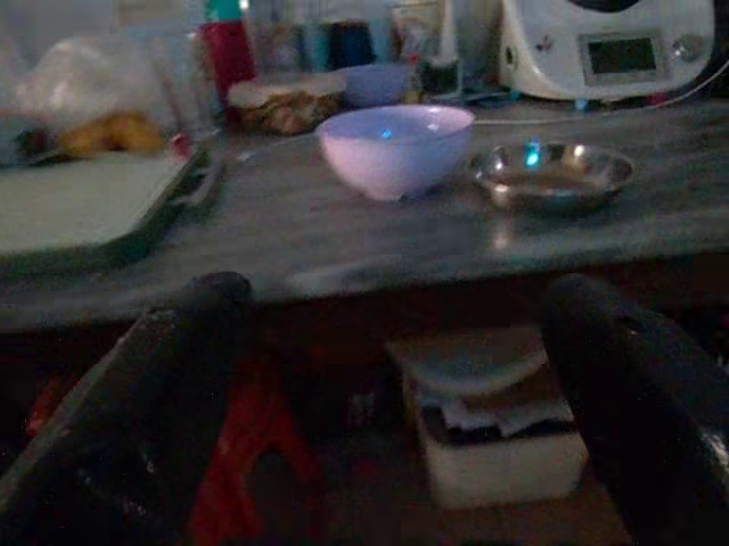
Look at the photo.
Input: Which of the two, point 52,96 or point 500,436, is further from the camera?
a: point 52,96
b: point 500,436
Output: b: point 500,436
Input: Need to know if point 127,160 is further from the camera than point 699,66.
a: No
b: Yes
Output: a: No
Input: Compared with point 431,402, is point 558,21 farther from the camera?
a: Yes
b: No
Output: b: No
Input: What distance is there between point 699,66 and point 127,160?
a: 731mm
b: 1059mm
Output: a: 731mm
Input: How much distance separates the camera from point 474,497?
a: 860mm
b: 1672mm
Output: a: 860mm
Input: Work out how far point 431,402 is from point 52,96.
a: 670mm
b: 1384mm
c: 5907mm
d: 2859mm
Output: a: 670mm
